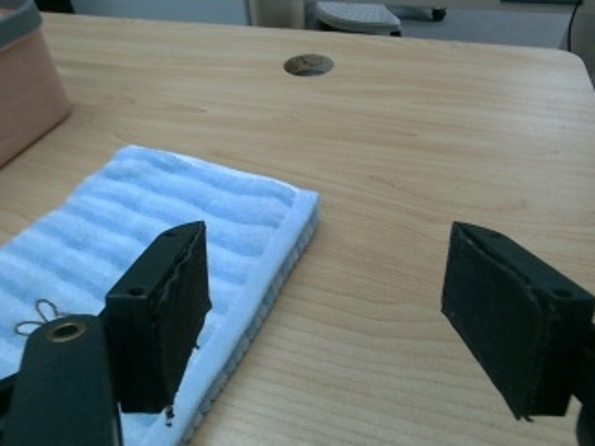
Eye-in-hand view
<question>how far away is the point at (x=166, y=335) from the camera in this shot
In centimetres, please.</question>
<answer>Maybe 7.1 cm.</answer>
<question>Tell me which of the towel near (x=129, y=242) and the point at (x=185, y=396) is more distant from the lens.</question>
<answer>The towel near (x=129, y=242), it's more distant.</answer>
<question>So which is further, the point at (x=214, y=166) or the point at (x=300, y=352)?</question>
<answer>The point at (x=214, y=166).</answer>
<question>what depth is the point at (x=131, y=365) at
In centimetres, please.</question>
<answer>I'd estimate 6.9 cm.</answer>
